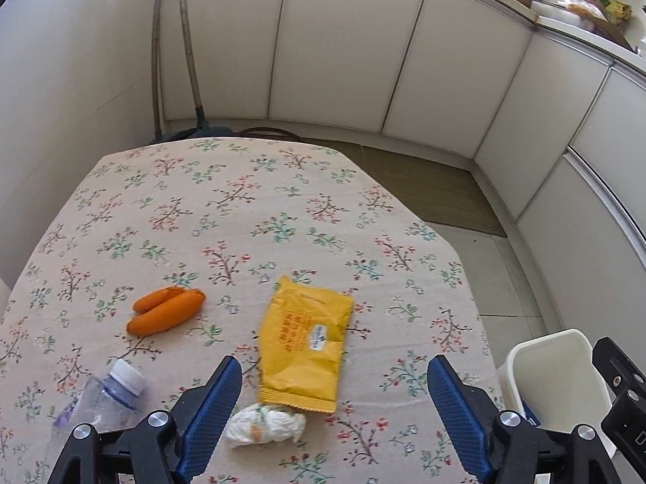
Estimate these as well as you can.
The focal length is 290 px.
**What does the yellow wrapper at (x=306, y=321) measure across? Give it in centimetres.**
7 cm.

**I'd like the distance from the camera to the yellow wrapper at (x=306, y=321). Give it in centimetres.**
26 cm.

